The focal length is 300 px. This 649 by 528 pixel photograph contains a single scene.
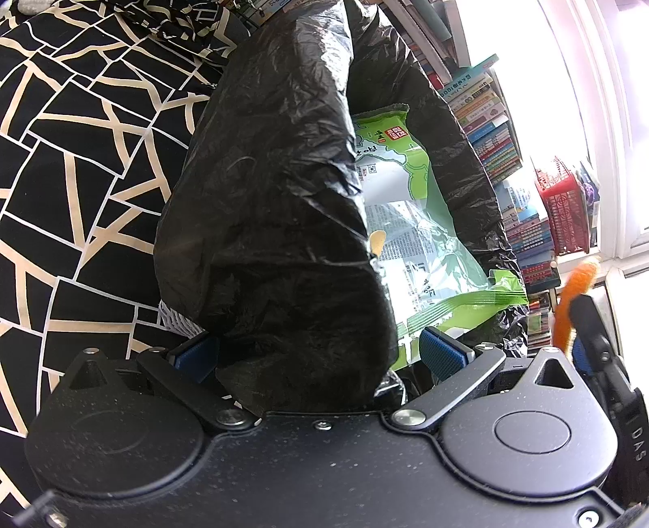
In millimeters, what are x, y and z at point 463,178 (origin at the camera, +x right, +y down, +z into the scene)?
(137, -74, 266)

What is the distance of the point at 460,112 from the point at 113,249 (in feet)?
1.624

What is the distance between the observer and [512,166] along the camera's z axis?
450 millimetres

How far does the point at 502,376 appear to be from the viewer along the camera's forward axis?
79 mm

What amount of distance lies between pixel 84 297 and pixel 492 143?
0.583m

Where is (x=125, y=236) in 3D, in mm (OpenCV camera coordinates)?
(-168, -16, 219)

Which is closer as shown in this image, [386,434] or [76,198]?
[386,434]

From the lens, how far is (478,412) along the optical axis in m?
0.057

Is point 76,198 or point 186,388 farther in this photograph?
point 76,198

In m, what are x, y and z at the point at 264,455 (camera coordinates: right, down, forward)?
(-0.011, 0.039, 0.049)

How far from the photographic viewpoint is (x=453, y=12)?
268 millimetres

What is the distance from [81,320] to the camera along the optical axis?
17.5cm

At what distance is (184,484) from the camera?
0.038 m

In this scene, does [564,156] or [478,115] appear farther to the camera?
[564,156]

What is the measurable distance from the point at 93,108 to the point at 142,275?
0.569 feet

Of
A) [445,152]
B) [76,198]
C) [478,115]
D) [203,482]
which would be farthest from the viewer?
[478,115]

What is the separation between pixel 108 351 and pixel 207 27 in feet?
1.288

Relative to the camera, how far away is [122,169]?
0.225 metres

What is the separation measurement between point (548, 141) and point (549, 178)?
0.292ft

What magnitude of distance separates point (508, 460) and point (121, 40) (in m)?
0.445

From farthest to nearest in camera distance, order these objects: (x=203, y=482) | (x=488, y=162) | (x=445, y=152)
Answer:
1. (x=488, y=162)
2. (x=445, y=152)
3. (x=203, y=482)

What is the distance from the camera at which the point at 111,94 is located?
0.720ft

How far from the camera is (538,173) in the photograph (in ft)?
1.673
